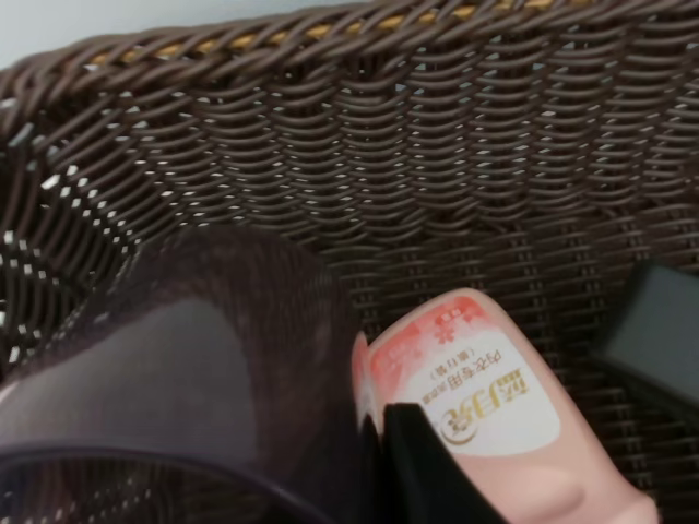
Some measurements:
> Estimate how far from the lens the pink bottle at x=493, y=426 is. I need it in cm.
18.4
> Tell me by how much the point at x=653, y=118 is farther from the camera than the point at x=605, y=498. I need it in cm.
5.2
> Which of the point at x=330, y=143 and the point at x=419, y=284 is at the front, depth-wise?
point at x=330, y=143
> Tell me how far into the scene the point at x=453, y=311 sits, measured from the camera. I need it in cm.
20.9
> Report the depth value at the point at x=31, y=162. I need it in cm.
19.0
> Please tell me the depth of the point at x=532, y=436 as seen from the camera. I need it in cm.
18.0
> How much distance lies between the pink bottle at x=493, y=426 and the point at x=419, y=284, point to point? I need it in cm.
7.8
